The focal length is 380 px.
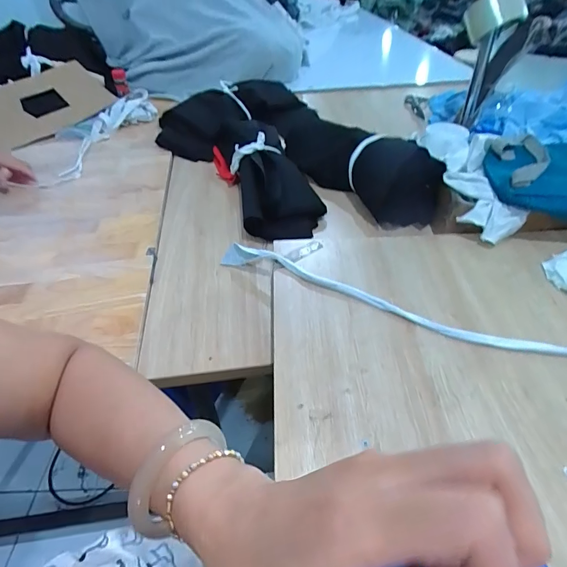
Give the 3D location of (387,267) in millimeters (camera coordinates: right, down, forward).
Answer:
(174, -27, 641)

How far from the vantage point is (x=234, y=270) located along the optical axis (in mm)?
699

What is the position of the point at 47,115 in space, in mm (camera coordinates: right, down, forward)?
(-709, -505, 1143)

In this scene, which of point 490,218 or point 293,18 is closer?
point 490,218

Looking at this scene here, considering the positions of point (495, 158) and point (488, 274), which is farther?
point (495, 158)

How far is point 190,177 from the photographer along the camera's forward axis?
0.94m

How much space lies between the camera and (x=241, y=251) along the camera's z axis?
696mm

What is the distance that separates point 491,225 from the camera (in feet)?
2.08

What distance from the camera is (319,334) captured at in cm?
53.0

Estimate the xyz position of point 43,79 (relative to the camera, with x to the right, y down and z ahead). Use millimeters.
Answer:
(-767, -652, 1219)

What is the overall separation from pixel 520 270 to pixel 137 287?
0.63 metres

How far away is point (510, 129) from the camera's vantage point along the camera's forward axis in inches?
39.83

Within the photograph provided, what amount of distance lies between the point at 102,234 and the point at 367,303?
0.56 meters

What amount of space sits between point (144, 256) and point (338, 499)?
66.0 cm

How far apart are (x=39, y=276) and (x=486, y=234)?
31.45 inches

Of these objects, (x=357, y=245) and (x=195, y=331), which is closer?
(x=195, y=331)

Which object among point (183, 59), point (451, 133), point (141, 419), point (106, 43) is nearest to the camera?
point (141, 419)

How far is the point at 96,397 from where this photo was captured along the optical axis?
10.65 inches

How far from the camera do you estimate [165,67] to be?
4.390 ft

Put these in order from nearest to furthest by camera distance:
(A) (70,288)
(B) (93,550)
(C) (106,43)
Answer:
(B) (93,550)
(A) (70,288)
(C) (106,43)

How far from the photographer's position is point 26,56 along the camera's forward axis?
122.1 cm

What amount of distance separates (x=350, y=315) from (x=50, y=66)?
1336mm

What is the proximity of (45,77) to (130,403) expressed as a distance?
55.70 inches
